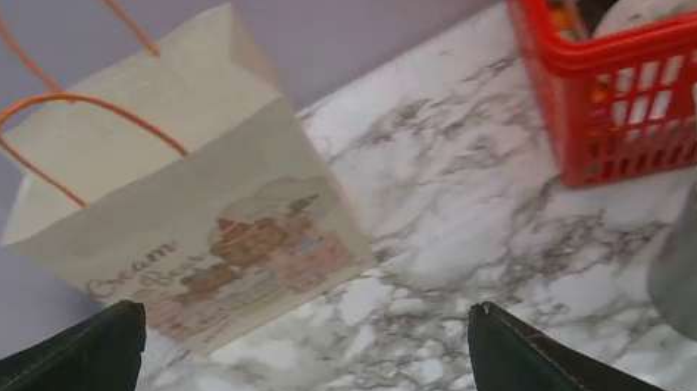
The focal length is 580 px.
Tell me the sideways distance I'd have to cover to line up with the bag located at (222, 228).
A) 75 millimeters left
B) 75 millimeters right

A

With 84 millimeters more along my pointing direction, would I still be short of the bag located at (222, 228)?
A) No
B) Yes

B

